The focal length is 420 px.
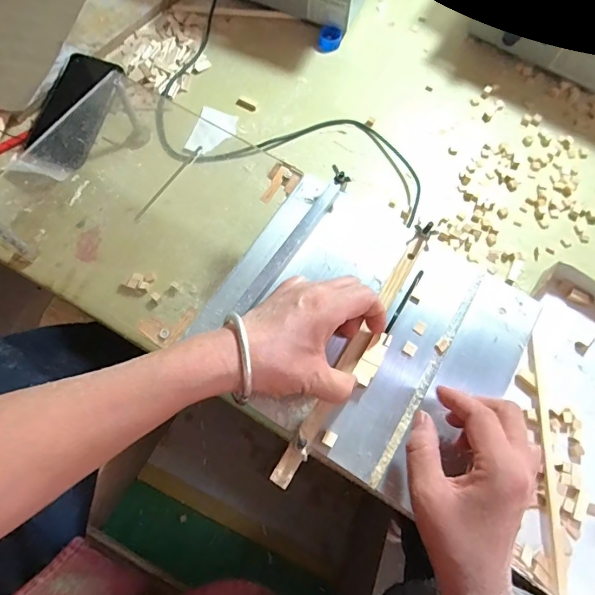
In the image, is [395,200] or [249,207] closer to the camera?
[249,207]

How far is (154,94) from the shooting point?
56.7cm

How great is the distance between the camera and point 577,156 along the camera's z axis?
1.879ft

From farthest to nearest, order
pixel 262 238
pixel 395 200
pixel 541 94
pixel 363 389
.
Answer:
1. pixel 541 94
2. pixel 395 200
3. pixel 262 238
4. pixel 363 389

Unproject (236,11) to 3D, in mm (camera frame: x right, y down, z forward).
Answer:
(-92, -429, 638)

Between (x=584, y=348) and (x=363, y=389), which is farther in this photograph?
(x=584, y=348)

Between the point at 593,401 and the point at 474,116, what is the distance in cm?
39.4

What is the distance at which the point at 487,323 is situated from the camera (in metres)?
0.391

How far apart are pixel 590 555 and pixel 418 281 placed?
30.7 centimetres

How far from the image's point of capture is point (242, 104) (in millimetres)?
578

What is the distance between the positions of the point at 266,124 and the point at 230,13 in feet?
0.683

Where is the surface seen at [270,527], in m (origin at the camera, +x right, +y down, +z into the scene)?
(-0.042, 0.351, 0.649)

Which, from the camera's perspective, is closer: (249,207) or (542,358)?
(249,207)

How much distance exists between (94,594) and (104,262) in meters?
0.323

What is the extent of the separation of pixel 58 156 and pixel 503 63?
0.606 meters

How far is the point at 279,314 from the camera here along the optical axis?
12.30 inches

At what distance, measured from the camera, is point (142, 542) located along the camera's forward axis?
60.4cm

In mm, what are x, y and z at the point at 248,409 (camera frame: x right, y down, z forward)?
(-41, 93, 353)

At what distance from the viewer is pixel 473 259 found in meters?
0.513

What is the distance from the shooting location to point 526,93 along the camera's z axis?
1.970ft

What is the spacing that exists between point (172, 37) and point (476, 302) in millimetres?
545

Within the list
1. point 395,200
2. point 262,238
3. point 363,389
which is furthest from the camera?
point 395,200

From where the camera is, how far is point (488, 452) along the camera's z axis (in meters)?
0.279
